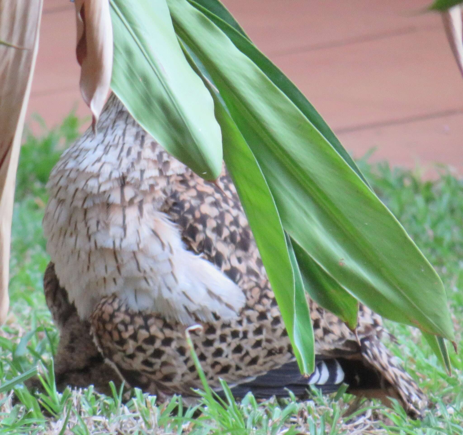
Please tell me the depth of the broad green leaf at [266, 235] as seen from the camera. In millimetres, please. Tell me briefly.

Looking through the camera, the broad green leaf at [266, 235] is about 632 millimetres away.

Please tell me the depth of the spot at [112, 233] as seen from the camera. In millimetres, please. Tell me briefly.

Looking through the camera, the spot at [112, 233] is about 773 millimetres away.

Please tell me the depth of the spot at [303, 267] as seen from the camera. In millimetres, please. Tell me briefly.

Looking through the camera, the spot at [303, 267] is about 684 millimetres away.

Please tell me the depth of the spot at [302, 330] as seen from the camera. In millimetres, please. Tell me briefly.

Looking through the camera, the spot at [302, 330] is about 661 millimetres away.

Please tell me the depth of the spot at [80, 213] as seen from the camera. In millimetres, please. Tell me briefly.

Looking through the camera, the spot at [80, 213] is about 789 millimetres away.

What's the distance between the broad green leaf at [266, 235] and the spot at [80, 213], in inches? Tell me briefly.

distance from the broad green leaf at [266, 235] to the spot at [80, 213] is roughly 8.2 inches

